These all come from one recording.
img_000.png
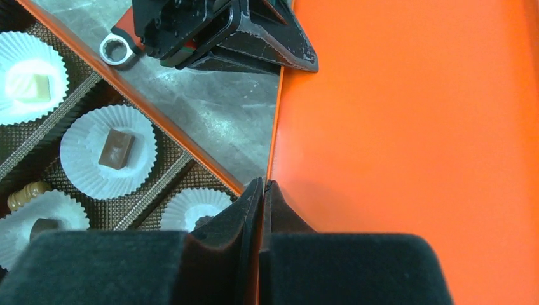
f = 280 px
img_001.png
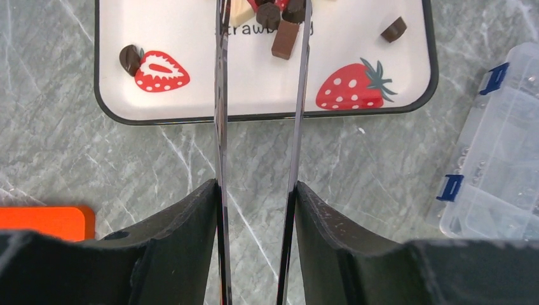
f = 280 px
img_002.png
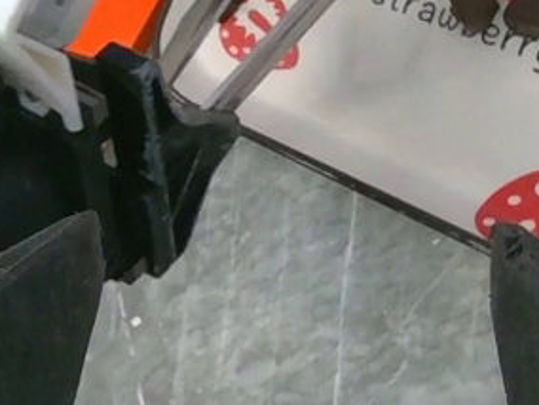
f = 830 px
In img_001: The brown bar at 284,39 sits 28.3cm from the camera.
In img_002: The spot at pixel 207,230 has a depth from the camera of 51.0cm.
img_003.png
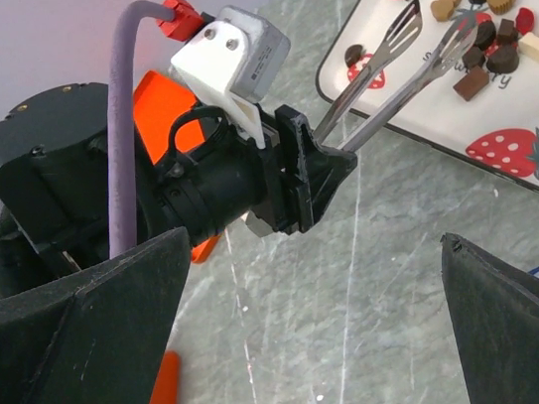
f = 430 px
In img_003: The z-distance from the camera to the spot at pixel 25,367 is 7.8cm.
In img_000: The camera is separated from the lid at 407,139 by 18.3cm.
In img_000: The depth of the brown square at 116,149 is 26.3cm.
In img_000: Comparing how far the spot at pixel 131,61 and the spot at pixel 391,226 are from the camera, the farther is the spot at pixel 131,61.
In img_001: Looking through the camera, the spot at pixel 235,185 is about 28.7cm away.
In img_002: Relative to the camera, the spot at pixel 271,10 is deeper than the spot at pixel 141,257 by 16.8cm.
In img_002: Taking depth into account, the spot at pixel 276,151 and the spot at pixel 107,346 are 17.9cm apart.
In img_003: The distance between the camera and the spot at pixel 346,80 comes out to 55.2cm.
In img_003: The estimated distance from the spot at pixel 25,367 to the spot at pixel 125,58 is 15.4cm.
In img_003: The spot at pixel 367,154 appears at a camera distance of 51.4cm.
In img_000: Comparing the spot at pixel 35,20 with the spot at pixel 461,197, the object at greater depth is the spot at pixel 35,20.
